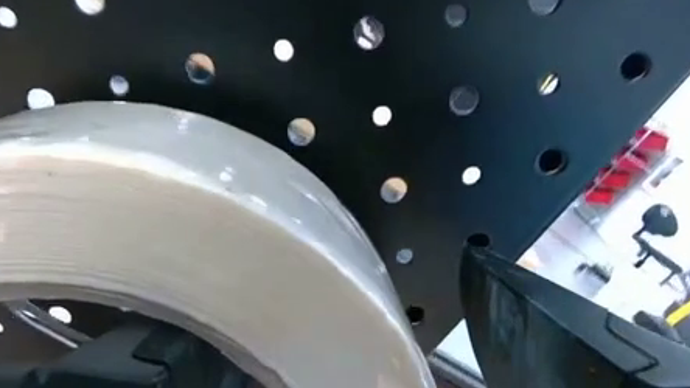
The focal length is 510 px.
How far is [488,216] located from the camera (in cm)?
12.1

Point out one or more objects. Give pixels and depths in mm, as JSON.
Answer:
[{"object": "perforated black panel", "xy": [328, 2], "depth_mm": 95}, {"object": "roll", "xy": [111, 236], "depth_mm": 62}]

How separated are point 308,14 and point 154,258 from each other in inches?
2.23

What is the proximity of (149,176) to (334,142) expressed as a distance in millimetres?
54

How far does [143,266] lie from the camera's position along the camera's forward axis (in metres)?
0.063

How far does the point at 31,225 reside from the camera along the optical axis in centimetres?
6.0

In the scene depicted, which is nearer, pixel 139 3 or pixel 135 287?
pixel 135 287

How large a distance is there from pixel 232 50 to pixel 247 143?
0.020m

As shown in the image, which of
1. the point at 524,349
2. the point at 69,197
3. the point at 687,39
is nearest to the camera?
the point at 69,197

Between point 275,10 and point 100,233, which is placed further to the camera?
point 275,10

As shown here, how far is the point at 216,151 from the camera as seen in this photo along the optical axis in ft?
0.256

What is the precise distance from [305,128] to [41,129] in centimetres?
5.3

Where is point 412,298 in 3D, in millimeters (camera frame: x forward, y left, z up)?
(131, -17, -27)

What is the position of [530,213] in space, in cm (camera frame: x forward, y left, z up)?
(12.1, -4.3, -0.4)

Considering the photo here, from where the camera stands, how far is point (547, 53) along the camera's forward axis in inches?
4.05

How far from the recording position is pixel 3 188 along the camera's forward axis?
0.190ft

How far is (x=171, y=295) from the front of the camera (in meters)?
0.065

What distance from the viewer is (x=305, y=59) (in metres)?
0.100
